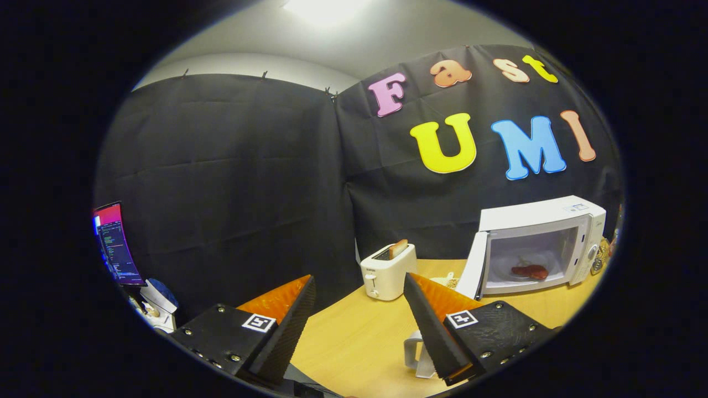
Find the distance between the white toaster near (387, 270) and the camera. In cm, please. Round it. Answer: 48 centimeters
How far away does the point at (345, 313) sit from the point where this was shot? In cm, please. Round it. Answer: 47 centimeters
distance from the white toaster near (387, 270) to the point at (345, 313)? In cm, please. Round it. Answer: 22 centimeters
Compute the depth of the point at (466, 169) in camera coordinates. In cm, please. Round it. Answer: 70 centimeters
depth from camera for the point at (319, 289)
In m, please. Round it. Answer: 0.84 meters
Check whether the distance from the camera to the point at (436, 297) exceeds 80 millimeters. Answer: yes
